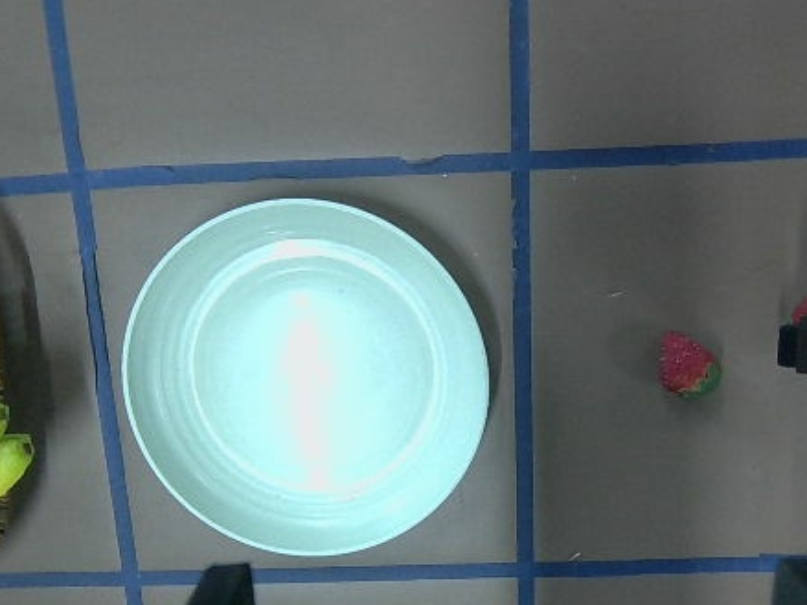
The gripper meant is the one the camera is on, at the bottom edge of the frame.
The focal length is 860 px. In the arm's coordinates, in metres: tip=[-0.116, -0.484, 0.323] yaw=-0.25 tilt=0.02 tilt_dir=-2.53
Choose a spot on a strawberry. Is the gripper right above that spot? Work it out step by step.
Strawberry: pixel (690, 372)
Going straight down, the gripper lands at: (492, 312)
Offset right in the image: about 0.103 m
Offset up in the image: about -0.028 m
Image right, in the arm's axes = (cos(yaw), sin(yaw)) = (cos(-0.25), sin(-0.25)) = (0.969, -0.247)
Image up, in the arm's axes = (-sin(yaw), cos(yaw)) = (0.247, 0.969)
Move = offset right * image right + offset up * image up = 0.103 * (0.969, -0.247) + (-0.028) * (0.247, 0.969) = (0.093, -0.053) m
Target = tip + move = (-0.116, -0.484) + (0.093, -0.053) = (-0.023, -0.537) m
Distance to move = sqrt(0.093^2 + (-0.053)^2) = 0.107 m
Lined up (within 0.02 m)? 0.107 >= 0.02, so no
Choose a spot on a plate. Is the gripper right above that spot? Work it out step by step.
Plate: pixel (307, 365)
Going straight down, the gripper lands at: (492, 312)
Offset right in the image: about -0.102 m
Offset up in the image: about -0.026 m
Image right, in the arm's axes = (cos(yaw), sin(yaw)) = (cos(-0.25), sin(-0.25)) = (0.969, -0.247)
Image up, in the arm's axes = (-sin(yaw), cos(yaw)) = (0.247, 0.969)
Move = offset right * image right + offset up * image up = -0.102 * (0.969, -0.247) + (-0.026) * (0.247, 0.969) = (-0.105, 0.000) m
Target = tip + move = (-0.116, -0.484) + (-0.105, 0.000) = (-0.221, -0.484) m
Distance to move = sqrt((-0.105)^2 + 0.000^2) = 0.105 m
Lined up (within 0.02 m)? 0.105 >= 0.02, so no
